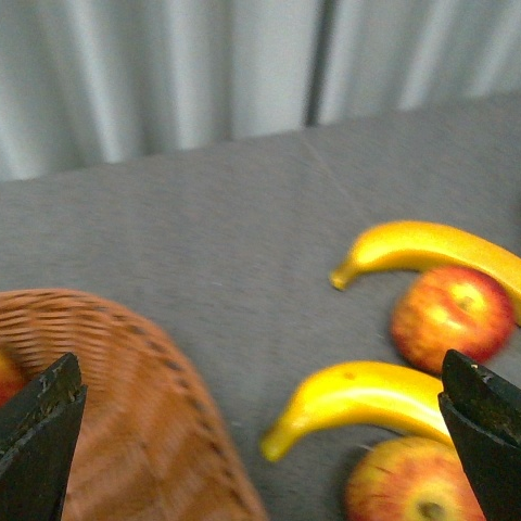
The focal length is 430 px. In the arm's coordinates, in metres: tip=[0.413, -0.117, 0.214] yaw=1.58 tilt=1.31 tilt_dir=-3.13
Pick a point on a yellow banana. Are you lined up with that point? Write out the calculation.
Yellow banana: pixel (393, 396)
Where the gripper would land if lowered vertically: (235, 516)
Offset right in the image: about 0.099 m
Offset up in the image: about 0.073 m
Image right, in the arm's axes = (cos(yaw), sin(yaw)) = (cos(1.58), sin(1.58)) = (-0.009, 1.000)
Image up, in the arm's axes = (-sin(yaw), cos(yaw)) = (-1.000, -0.009)
Move = offset right * image right + offset up * image up = 0.099 * (-0.009, 1.000) + 0.073 * (-1.000, -0.009) = (-0.074, 0.098) m
Target = tip + move = (0.413, -0.117) + (-0.074, 0.098) = (0.339, -0.019) m
Length of the move = sqrt((-0.074)^2 + 0.098^2) = 0.123 m
Lined up (within 0.02 m)? 0.123 >= 0.02, so no
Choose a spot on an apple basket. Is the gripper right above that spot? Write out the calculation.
Apple basket: pixel (156, 458)
Where the gripper would land if lowered vertically: (235, 516)
Offset right in the image: about -0.043 m
Offset up in the image: about 0.040 m
Image right, in the arm's axes = (cos(yaw), sin(yaw)) = (cos(1.58), sin(1.58)) = (-0.009, 1.000)
Image up, in the arm's axes = (-sin(yaw), cos(yaw)) = (-1.000, -0.009)
Move = offset right * image right + offset up * image up = -0.043 * (-0.009, 1.000) + 0.040 * (-1.000, -0.009) = (-0.040, -0.043) m
Target = tip + move = (0.413, -0.117) + (-0.040, -0.043) = (0.373, -0.160) m
Length of the move = sqrt((-0.040)^2 + (-0.043)^2) = 0.059 m
Lined up (within 0.02 m)? 0.059 >= 0.02, so no
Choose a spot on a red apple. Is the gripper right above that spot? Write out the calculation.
Red apple: pixel (410, 478)
Where the gripper would land if lowered vertically: (235, 516)
Offset right in the image: about 0.084 m
Offset up in the image: about 0.017 m
Image right, in the arm's axes = (cos(yaw), sin(yaw)) = (cos(1.58), sin(1.58)) = (-0.009, 1.000)
Image up, in the arm's axes = (-sin(yaw), cos(yaw)) = (-1.000, -0.009)
Move = offset right * image right + offset up * image up = 0.084 * (-0.009, 1.000) + 0.017 * (-1.000, -0.009) = (-0.018, 0.084) m
Target = tip + move = (0.413, -0.117) + (-0.018, 0.084) = (0.395, -0.033) m
Length of the move = sqrt((-0.018)^2 + 0.084^2) = 0.086 m
Lined up (within 0.02 m)? 0.086 >= 0.02, so no
